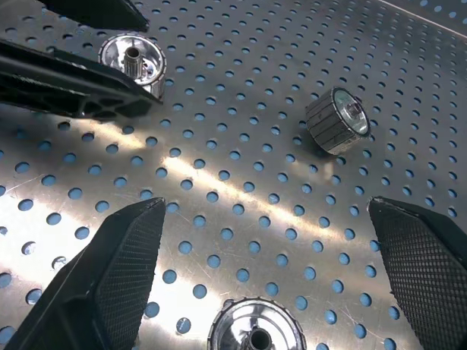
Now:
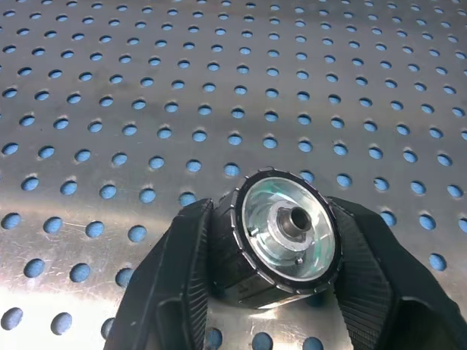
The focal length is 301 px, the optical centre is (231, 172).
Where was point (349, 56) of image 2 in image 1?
[399, 65]
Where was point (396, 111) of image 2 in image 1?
[417, 104]
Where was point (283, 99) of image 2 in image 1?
[351, 73]
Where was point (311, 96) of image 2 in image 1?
[368, 77]
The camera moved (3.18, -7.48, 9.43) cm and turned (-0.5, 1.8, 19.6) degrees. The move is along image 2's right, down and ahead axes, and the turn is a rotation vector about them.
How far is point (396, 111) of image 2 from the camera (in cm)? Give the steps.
In image 1: (417, 104)
Lens distortion: small
Corrected for the turn = (417, 104) rotated by (0.5, -1.8, -19.6) degrees = (372, 46)
Shift in y = 46 - 111 = -65 px
Pixels from centre = 46 - 172 = -126 px
Depth = (focal length · move down - pixels from centre · move ahead) / shift = (301 · (-7.48) - (-126) · 9.43) / (-65) = (-2251.48 - (-1188.18)) / (-65) = -1063.3 / (-65) = 16.4 cm
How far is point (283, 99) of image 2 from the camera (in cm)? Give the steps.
In image 1: (351, 73)
Lens distortion: small
Corrected for the turn = (351, 73) rotated by (0.5, -1.8, -19.6) degrees = (301, 38)
Shift in y = 38 - 99 = -61 px
Pixels from centre = 38 - 172 = -134 px
Depth = (focal length · move down - pixels from centre · move ahead) / shift = (301 · (-7.48) - (-134) · 9.43) / (-61) = (-2251.48 - (-1263.62)) / (-61) = -987.86 / (-61) = 16.2 cm
